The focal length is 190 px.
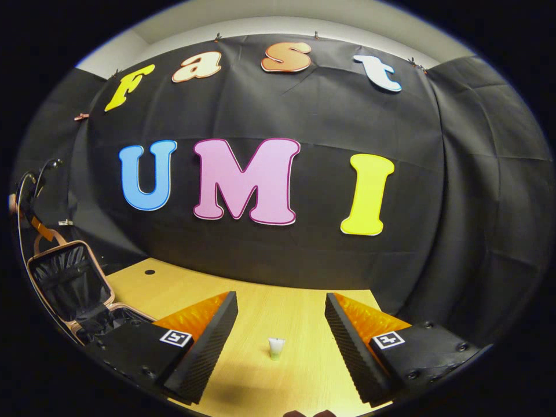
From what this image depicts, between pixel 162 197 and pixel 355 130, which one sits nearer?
pixel 355 130

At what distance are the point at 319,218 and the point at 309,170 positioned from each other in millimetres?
176

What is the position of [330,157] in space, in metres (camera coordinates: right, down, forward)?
(0.165, -0.183, 0.542)

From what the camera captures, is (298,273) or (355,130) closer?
(355,130)

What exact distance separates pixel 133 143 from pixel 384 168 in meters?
0.986

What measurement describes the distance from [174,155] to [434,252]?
3.671 ft

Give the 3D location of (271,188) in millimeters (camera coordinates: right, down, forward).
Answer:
(-21, -70, 568)

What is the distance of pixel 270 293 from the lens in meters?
0.642

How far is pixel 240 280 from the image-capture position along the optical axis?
0.707 metres

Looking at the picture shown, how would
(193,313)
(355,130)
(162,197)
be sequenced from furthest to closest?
(162,197) → (355,130) → (193,313)

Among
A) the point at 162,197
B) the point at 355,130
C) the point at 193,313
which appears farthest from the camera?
the point at 162,197

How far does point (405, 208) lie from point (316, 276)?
1.446 feet

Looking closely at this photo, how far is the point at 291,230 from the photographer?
0.598 meters

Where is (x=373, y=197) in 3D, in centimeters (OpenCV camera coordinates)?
(31.6, -4.2, 55.0)

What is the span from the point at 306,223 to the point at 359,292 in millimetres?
412

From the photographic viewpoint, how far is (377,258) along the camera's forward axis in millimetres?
592

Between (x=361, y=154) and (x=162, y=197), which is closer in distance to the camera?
(x=361, y=154)

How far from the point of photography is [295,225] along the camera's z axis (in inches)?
23.31

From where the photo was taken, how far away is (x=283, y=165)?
0.553m

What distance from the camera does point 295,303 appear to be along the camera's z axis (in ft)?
1.894

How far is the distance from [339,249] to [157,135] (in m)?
0.851

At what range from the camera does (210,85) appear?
0.519 meters

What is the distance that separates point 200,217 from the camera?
61.8 centimetres
